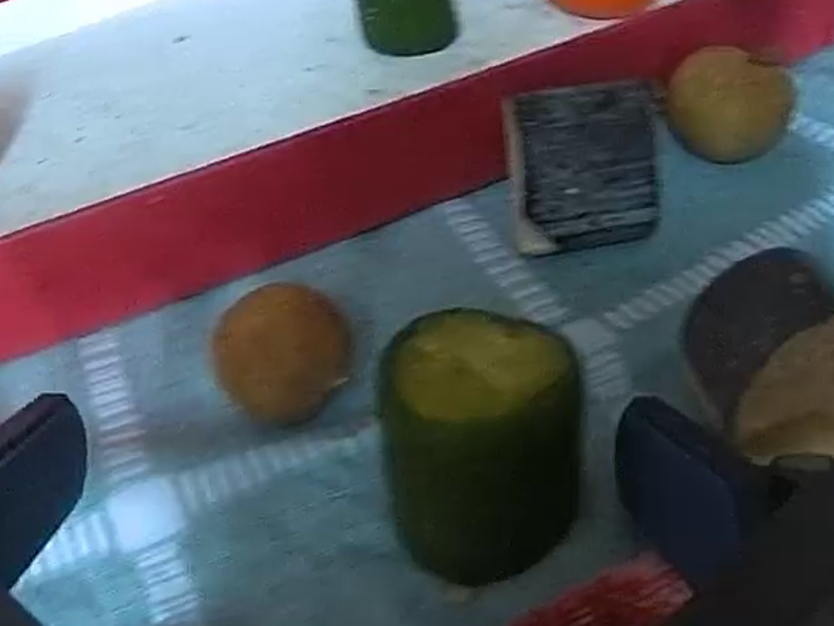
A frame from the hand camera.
What's the brownish round fruit seen at <285, 337>'s width (centimeters)?
Answer:
2.6 cm
Say which is nearer to the lens: the brownish round fruit seen at <285, 337> or the green stub seen at <406, 14>.
Answer:
the brownish round fruit
